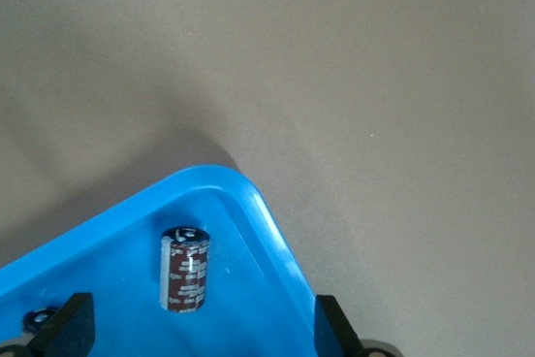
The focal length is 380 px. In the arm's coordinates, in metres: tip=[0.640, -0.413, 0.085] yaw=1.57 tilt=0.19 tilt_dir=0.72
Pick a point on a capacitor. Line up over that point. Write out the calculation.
Capacitor: pixel (184, 269)
Spot straight below the gripper: (197, 256)
Gap right in the image ≈ -0.009 m
Gap up in the image ≈ -0.007 m
Image right, in the arm's axes = (cos(yaw), sin(yaw)) = (cos(1.57), sin(1.57)) = (0.001, 1.000)
Image up, in the arm's axes = (-sin(yaw), cos(yaw)) = (-1.000, 0.001)
Move = gap right × image right + gap up × image up = -0.009 × (0.001, 1.000) + (-0.007) × (-1.000, 0.001) = (0.007, -0.009) m
Target = tip + move = (0.640, -0.413) + (0.007, -0.009) = (0.647, -0.422) m
Distance to move = √(0.007² + (-0.009)²) = 0.011 m
Lined up to begin with (within 0.02 m)? 0.011 < 0.02, so yes
